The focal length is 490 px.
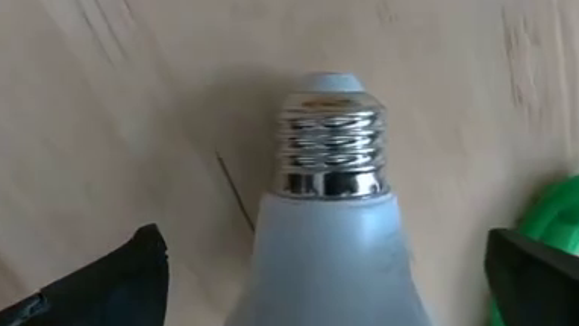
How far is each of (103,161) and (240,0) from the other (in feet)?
0.166

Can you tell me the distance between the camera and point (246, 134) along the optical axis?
121 millimetres

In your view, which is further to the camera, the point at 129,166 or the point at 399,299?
the point at 129,166

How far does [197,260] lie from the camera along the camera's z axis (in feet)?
0.439

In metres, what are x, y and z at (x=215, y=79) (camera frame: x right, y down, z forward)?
(-0.017, -0.020, 0.115)

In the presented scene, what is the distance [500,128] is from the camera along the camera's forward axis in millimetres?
131

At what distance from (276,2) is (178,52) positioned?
25 millimetres

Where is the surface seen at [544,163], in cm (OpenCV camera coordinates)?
(7.1, 0.0, 13.7)

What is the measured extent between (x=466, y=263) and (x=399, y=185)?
36 millimetres

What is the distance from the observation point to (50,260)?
0.418 feet

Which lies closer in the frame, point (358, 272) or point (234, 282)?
point (358, 272)

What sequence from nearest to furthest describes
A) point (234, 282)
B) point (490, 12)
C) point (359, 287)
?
point (359, 287), point (490, 12), point (234, 282)

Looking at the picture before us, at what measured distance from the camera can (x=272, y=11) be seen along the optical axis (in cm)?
11.0

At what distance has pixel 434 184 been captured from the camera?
135mm

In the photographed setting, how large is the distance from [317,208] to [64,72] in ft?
0.212

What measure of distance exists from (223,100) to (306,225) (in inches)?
1.53

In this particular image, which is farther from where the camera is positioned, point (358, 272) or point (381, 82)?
point (381, 82)

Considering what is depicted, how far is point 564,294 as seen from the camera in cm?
8.0

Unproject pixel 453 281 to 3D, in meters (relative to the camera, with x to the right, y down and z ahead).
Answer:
(0.050, 0.036, 0.149)

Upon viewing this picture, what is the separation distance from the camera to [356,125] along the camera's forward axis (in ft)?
0.314

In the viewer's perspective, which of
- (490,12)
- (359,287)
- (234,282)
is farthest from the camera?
(234,282)

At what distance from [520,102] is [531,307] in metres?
0.060

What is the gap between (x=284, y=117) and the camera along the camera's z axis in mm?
101
